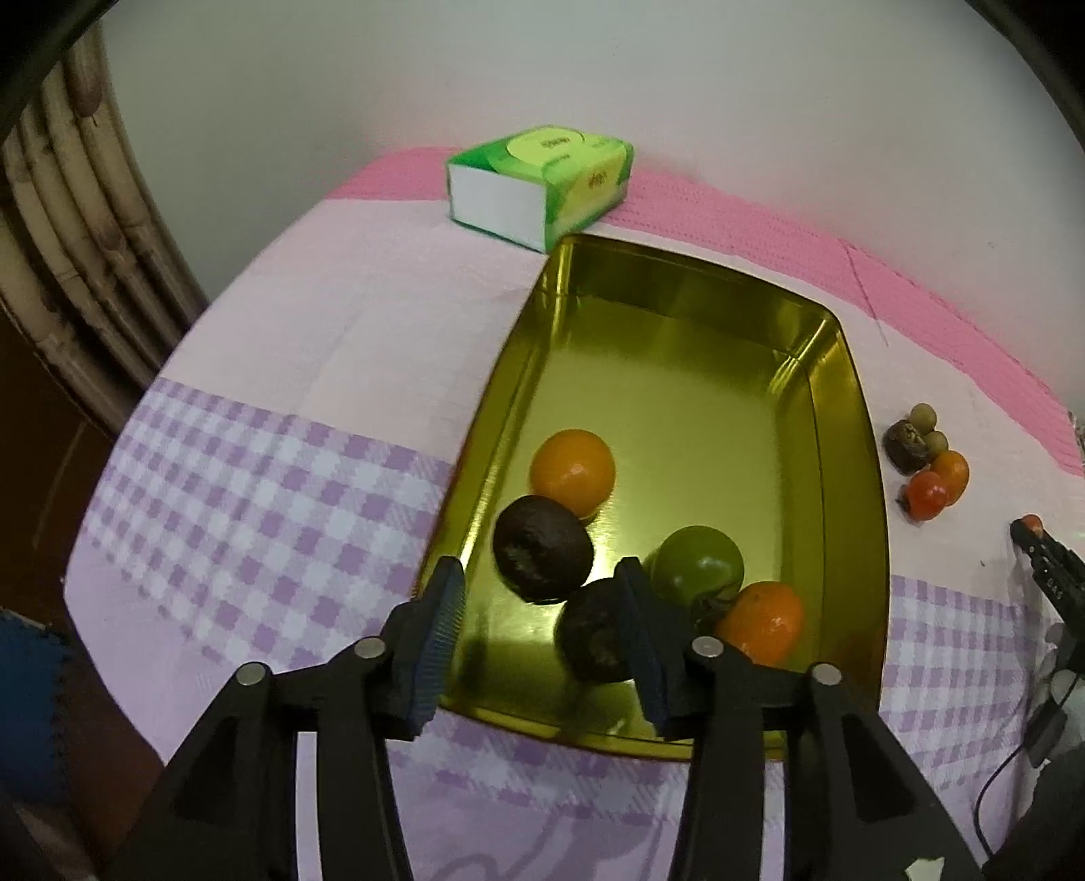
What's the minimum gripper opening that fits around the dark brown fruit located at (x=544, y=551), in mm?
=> 42mm.
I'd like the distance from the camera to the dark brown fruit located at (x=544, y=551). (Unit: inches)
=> 5.9in.
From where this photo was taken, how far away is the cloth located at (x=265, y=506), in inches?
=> 7.4in.
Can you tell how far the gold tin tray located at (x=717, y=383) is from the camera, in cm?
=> 23.3cm.
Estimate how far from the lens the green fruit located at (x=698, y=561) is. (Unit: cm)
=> 15.0cm.
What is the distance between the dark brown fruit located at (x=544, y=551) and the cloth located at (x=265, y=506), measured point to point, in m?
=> 0.152m.
